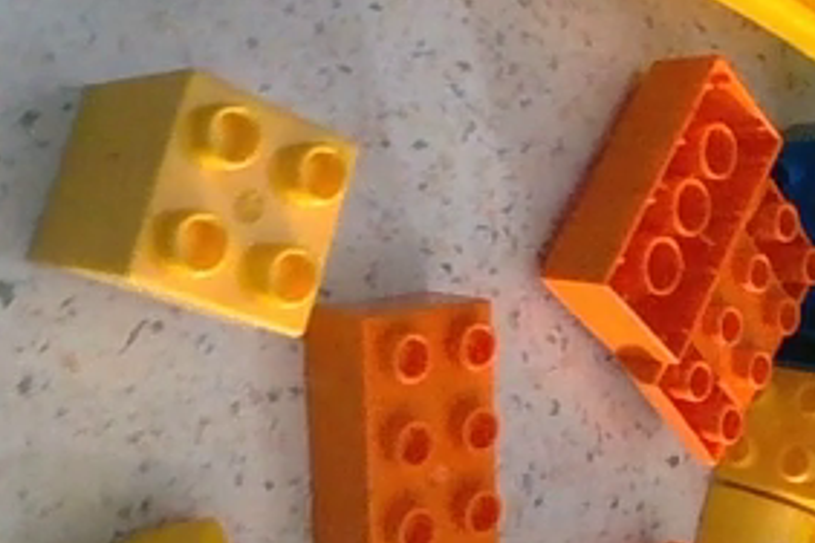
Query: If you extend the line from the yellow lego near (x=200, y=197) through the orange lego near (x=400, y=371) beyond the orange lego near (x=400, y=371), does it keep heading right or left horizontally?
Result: right
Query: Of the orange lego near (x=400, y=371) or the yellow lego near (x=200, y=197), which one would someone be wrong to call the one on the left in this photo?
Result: the orange lego
